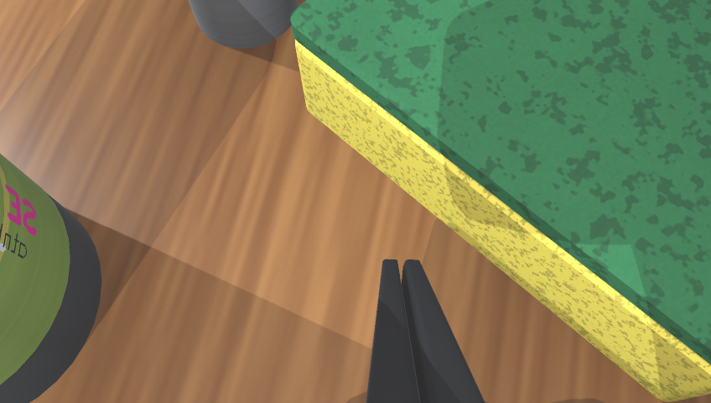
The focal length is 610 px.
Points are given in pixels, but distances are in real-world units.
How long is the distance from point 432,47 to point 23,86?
0.103 meters

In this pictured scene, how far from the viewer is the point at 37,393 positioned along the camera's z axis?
0.119 metres

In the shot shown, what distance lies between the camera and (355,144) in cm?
13.6

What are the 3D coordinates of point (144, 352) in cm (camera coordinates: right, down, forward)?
(-4.3, 3.0, 12.4)

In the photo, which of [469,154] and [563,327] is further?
[563,327]

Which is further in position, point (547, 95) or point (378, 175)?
point (378, 175)

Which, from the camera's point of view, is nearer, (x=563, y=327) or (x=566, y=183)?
(x=566, y=183)

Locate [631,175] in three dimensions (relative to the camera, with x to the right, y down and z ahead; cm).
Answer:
(4.5, -0.4, 10.0)

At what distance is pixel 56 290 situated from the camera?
0.363 feet

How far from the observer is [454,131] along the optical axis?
0.104 metres

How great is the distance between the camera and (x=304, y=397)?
0.392ft

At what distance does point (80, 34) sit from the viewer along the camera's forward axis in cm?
15.6

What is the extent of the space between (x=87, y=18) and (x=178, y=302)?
0.081 m

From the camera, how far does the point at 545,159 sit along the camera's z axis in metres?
0.102

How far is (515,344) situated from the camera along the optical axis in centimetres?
12.3

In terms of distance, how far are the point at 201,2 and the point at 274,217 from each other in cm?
5.2

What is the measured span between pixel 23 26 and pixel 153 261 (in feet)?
0.249

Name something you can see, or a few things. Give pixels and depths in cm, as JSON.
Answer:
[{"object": "sponge", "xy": [546, 151], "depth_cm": 10.2}]
